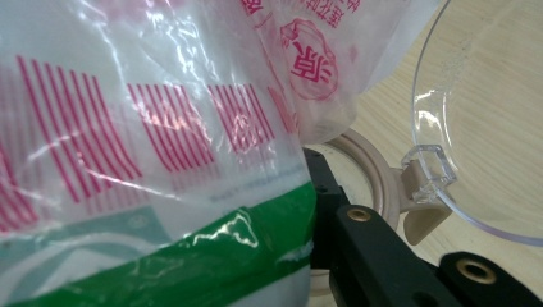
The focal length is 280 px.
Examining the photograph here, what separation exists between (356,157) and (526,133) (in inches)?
8.57

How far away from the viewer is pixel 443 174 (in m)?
0.101

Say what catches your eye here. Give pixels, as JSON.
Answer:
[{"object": "green strip", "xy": [210, 256]}, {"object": "raised clear lid", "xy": [487, 115]}]

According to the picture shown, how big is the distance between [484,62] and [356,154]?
0.885 feet

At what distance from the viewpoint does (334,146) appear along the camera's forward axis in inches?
4.72

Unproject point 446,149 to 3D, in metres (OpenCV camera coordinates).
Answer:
(0.146, -0.003, 0.231)

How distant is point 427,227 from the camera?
142 mm

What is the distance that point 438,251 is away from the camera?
0.186 meters

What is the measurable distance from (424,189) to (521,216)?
153 millimetres

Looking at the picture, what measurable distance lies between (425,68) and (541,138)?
0.115 m

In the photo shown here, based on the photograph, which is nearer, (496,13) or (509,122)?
(509,122)

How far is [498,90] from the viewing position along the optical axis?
0.871 ft

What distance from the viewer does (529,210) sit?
0.650 feet

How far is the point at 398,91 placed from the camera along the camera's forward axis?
10.67 inches

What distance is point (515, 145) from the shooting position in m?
0.230

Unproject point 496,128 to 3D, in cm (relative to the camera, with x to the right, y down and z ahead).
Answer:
(19.6, -2.1, 24.0)

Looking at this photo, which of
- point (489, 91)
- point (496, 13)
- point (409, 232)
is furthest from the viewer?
point (496, 13)

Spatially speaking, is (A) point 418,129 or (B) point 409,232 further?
(A) point 418,129
